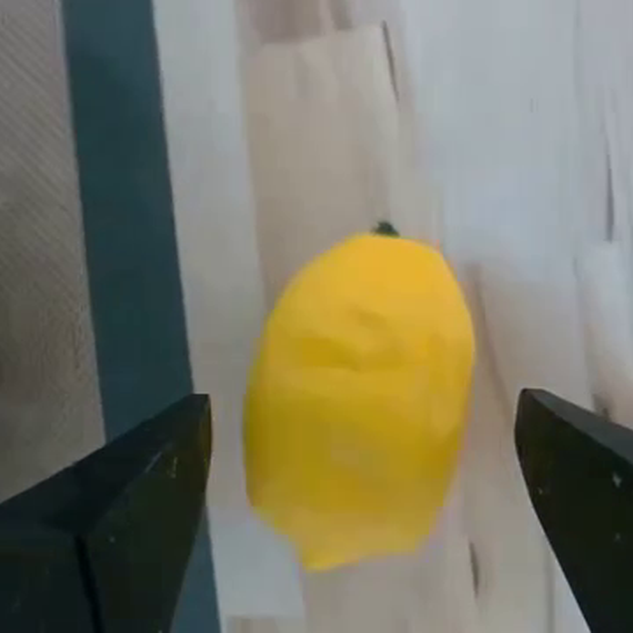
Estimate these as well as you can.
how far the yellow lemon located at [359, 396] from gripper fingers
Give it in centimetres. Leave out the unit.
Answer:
0.8
